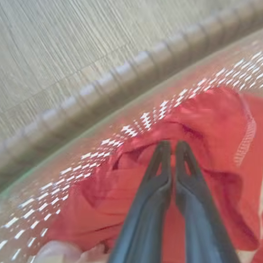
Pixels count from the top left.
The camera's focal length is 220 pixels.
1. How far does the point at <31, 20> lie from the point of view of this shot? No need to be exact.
0.23 m
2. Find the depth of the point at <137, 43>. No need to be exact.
0.22 m
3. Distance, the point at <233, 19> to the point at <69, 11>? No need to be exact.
0.20 m
